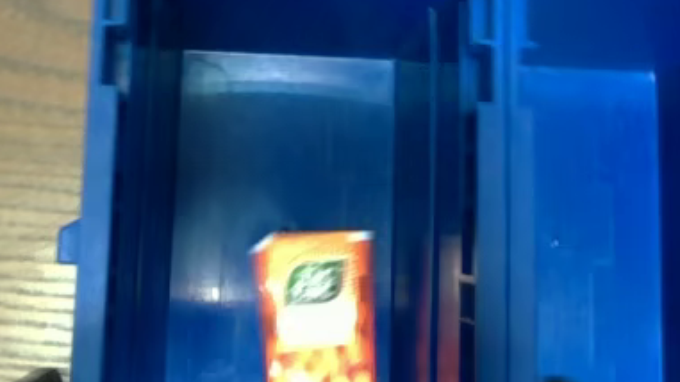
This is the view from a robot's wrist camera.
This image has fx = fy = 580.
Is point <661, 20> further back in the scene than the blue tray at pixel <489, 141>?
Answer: Yes
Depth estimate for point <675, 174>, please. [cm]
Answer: 22.0
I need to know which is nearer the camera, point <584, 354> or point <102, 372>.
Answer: point <102, 372>
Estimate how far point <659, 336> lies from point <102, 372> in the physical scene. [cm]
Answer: 19.7
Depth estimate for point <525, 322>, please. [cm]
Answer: 13.4
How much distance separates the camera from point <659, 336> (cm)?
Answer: 22.3
